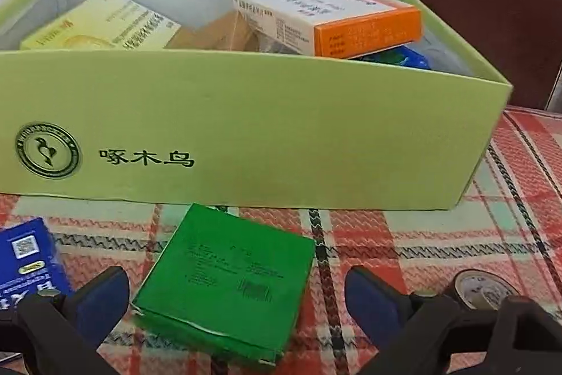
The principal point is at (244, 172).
Input: What is the position of the dark tape roll expressed in the camera frame? Axes: x right, y down, z forward. Answer in centimetres.
Output: (11.5, 5.6, 17.1)
